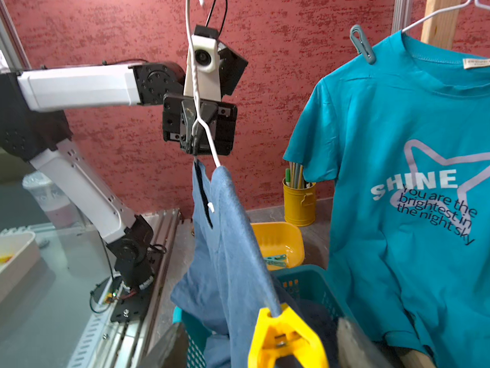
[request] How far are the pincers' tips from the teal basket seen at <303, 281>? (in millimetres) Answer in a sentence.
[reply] The straight-line distance between the gripper tips and the teal basket seen at <303, 281> is 397 mm.
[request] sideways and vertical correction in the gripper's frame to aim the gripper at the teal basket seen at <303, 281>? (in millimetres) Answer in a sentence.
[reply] Aligning the claw with the teal basket seen at <303, 281> in the gripper frame takes 78 mm right and 259 mm down.
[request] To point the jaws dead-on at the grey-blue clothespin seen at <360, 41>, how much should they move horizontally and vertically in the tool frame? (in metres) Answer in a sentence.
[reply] The sideways and vertical offset from the gripper's axis to the grey-blue clothespin seen at <360, 41> is 0.151 m right and 0.098 m up.
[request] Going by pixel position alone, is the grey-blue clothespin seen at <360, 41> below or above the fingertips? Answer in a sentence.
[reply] The grey-blue clothespin seen at <360, 41> appears above the fingertips in the picture.
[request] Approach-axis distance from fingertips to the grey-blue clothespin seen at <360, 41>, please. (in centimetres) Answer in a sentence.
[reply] Counting only the direction the gripper points, the grey-blue clothespin seen at <360, 41> is ahead of the jaw tips by 38.9 cm.
